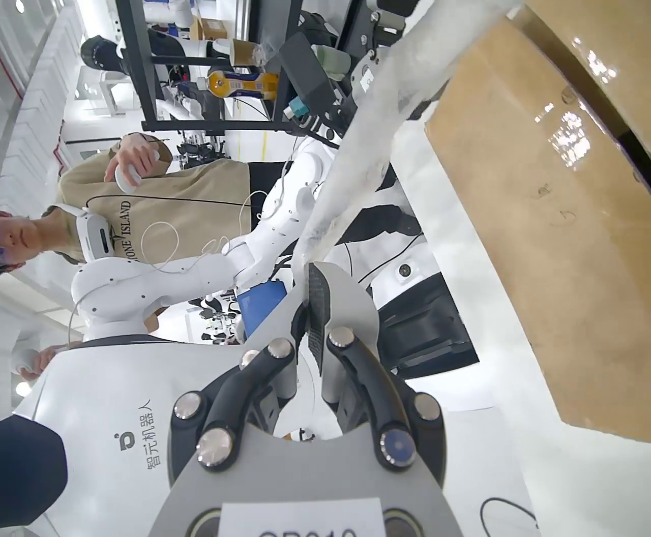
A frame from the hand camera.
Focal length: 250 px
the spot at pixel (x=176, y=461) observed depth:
6.5 cm
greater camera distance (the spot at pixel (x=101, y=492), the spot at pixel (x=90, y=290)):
the spot at pixel (x=90, y=290)
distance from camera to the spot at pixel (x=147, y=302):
43.1 cm
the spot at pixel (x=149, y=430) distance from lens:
29.0 cm
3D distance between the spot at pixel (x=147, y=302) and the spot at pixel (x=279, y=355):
45.0 cm
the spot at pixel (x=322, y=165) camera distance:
38.0 cm
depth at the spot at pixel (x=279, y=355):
8.4 cm
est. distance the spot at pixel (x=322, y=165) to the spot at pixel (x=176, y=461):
38.6 cm
